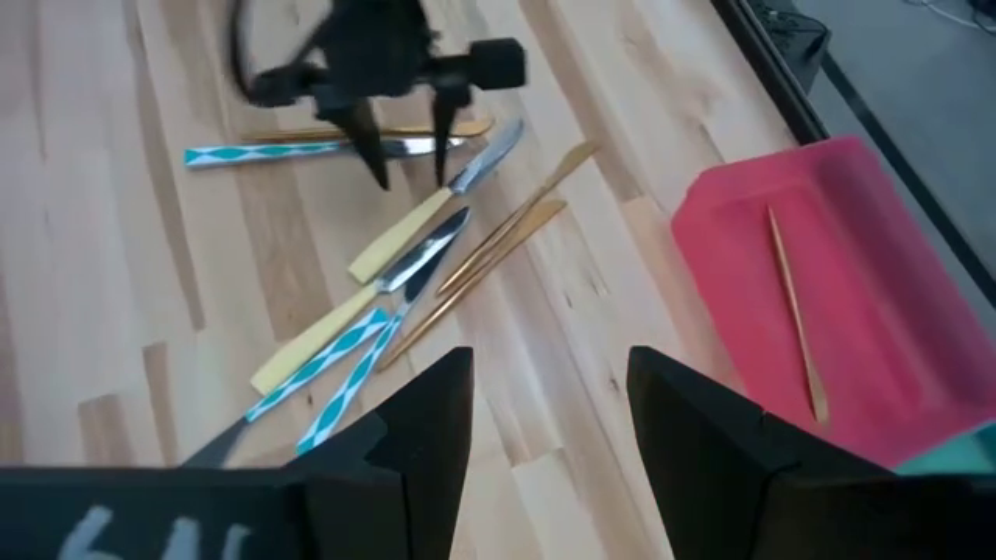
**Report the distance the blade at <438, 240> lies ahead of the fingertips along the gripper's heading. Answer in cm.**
31.4 centimeters

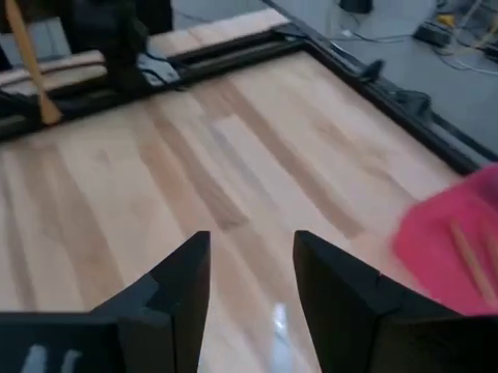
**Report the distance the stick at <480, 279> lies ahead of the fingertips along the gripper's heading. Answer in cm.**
23.7 centimeters

